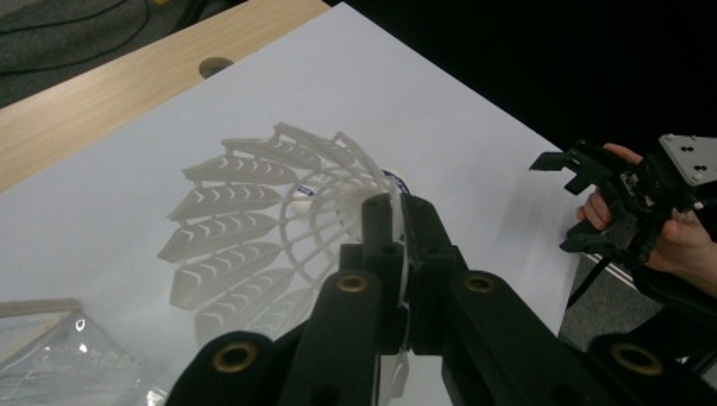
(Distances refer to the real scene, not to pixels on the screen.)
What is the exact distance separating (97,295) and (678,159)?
0.52 metres

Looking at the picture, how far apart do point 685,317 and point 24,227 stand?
30.23 inches

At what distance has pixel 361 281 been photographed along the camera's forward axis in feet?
0.24

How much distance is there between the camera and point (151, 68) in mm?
445

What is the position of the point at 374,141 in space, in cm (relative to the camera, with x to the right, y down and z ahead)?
(1.9, -7.7, 46.0)

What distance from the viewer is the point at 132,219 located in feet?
1.08

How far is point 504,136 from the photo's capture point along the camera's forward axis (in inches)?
21.15

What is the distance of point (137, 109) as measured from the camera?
1.345 ft

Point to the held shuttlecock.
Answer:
[279, 210]

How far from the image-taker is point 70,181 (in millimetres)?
328

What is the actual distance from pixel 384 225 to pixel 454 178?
0.39 metres

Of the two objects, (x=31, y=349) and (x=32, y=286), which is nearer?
(x=31, y=349)

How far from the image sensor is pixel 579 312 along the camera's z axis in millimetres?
1286

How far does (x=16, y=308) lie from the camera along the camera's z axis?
0.25 meters

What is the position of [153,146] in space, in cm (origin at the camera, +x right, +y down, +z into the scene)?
(-20.9, -5.7, 36.9)

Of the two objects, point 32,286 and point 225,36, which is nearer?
point 32,286

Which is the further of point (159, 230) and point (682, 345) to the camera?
point (682, 345)

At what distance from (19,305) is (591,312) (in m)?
1.53
